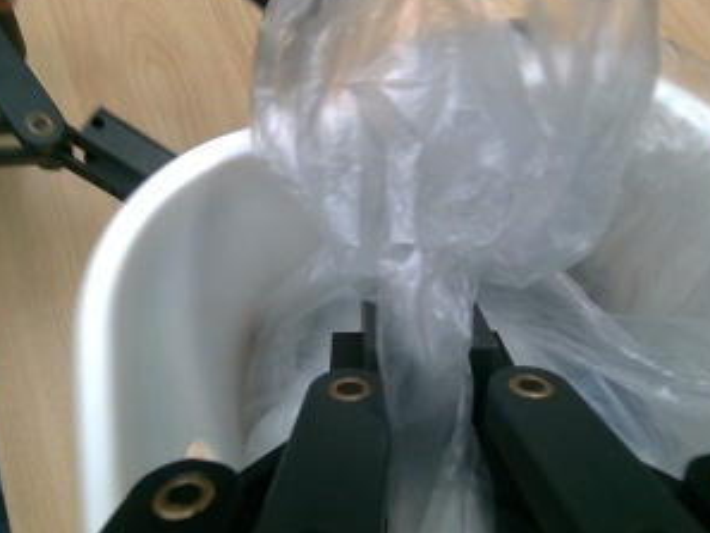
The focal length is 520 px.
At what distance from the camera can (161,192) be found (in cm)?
9.1

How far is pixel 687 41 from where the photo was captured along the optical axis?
0.971 feet

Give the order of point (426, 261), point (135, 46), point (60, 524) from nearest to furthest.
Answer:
point (426, 261) < point (60, 524) < point (135, 46)

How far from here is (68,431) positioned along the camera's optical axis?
0.238m

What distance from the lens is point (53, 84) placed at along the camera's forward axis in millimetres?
309

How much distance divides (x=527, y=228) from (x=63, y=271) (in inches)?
9.35

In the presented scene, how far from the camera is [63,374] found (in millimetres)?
247

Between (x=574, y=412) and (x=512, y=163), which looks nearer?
(x=574, y=412)

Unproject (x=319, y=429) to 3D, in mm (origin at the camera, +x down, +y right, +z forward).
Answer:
(20, -4, 64)

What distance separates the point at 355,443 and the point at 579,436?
26 millimetres

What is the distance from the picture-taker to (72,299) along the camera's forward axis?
0.854ft

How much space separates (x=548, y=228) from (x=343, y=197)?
2.19 inches

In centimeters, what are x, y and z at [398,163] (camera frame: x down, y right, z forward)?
(-2.1, 0.9, 10.5)

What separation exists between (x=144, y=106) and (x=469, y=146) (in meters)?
0.246

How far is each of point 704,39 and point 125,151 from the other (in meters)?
0.327

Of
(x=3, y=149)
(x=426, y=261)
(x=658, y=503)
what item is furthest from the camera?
(x=3, y=149)

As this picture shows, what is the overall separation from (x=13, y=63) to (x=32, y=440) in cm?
18.7

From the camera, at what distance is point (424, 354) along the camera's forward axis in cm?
8.4

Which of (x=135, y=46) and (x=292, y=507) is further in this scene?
(x=135, y=46)

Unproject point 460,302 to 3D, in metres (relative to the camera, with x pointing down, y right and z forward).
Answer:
(0.006, 0.018, 0.089)

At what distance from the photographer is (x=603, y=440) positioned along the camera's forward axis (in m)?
0.059

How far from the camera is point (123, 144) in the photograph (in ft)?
0.401

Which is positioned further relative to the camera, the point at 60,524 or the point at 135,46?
the point at 135,46
